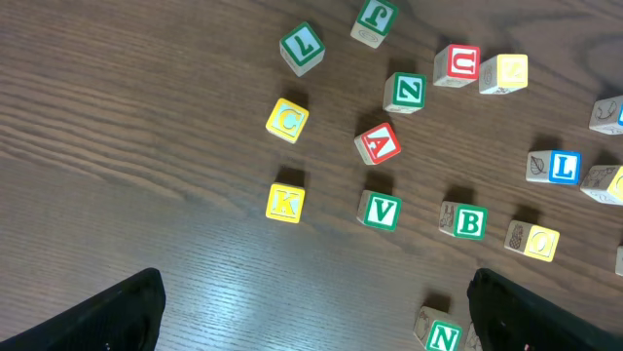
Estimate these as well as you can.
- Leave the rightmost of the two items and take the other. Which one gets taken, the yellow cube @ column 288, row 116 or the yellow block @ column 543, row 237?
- the yellow cube
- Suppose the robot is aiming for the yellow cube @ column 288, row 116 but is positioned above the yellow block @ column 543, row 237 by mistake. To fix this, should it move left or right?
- left
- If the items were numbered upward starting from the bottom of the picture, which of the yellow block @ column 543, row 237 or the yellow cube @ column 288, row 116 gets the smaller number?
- the yellow block
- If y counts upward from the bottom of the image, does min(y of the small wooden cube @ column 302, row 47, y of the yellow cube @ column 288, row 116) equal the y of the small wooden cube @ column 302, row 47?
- no
